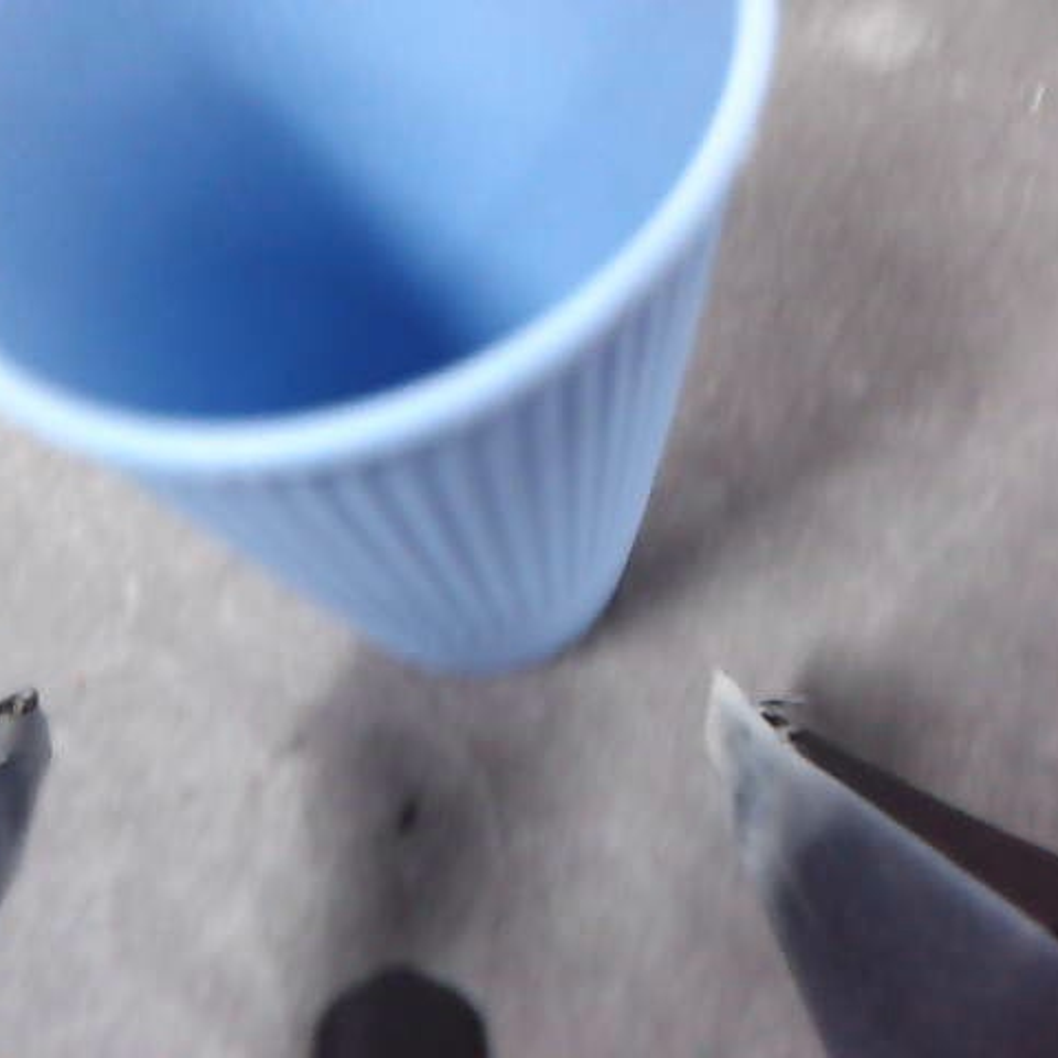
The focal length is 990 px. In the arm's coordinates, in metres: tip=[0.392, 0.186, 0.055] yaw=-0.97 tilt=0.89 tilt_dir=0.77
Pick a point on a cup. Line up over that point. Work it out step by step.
Cup: pixel (391, 331)
Where the gripper would land: (384, 717)
Offset right in the image ≈ -0.001 m
Offset up in the image ≈ 0.070 m
Image right, in the arm's axes = (cos(yaw), sin(yaw)) = (cos(-0.97), sin(-0.97)) = (0.565, -0.825)
Image up, in the arm's axes = (-sin(yaw), cos(yaw)) = (0.825, 0.565)
Move = offset right · image right + offset up · image up = -0.001 · (0.565, -0.825) + 0.070 · (0.825, 0.565) = (0.057, 0.040) m
New position = tip + move = (0.392, 0.186) + (0.057, 0.040) = (0.449, 0.226) m
Distance to move = √(0.057² + 0.040²) = 0.070 m
Lined up already (within 0.02 m)? 0.070 ≥ 0.02, so no
